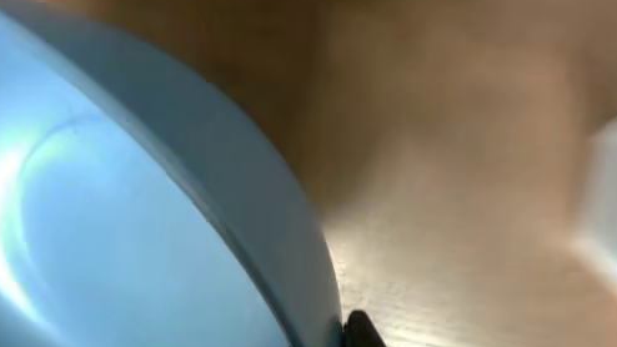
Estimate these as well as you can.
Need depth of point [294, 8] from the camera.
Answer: Around 0.205 m.
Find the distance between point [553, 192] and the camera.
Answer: Its depth is about 0.195 m.
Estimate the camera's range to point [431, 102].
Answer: The camera is 0.200 m from point [431, 102].
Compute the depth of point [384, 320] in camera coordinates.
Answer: The depth is 0.218 m.
